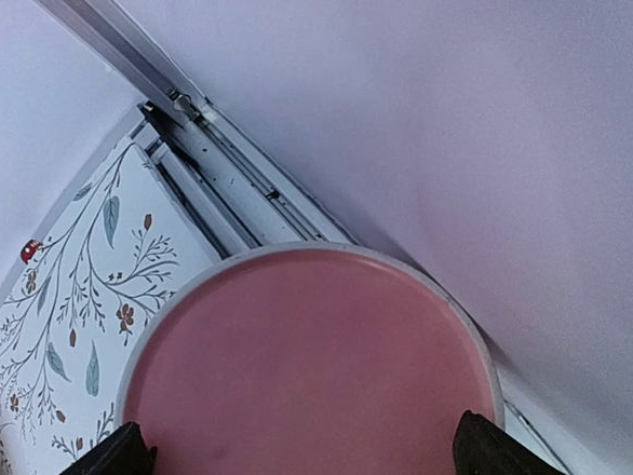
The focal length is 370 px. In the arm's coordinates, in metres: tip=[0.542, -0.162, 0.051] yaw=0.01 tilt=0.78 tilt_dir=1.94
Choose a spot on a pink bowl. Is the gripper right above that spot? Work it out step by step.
Pink bowl: at (304, 383)
Spot straight below the gripper: (302, 445)
Offset right in the image ≈ -0.001 m
Offset up in the image ≈ 0.017 m
Image right, in the arm's axes = (cos(yaw), sin(yaw)) = (cos(0.01), sin(0.01)) = (1.000, 0.010)
Image up, in the arm's axes = (-sin(yaw), cos(yaw)) = (-0.010, 1.000)
Move = offset right * image right + offset up * image up = -0.001 * (1.000, 0.010) + 0.017 * (-0.010, 1.000) = (-0.001, 0.017) m
Target = tip + move = (0.542, -0.162) + (-0.001, 0.017) = (0.541, -0.145) m
Length of the move = sqrt((-0.001)^2 + 0.017^2) = 0.017 m
Lined up (within 0.02 m)? 0.017 < 0.02, so yes
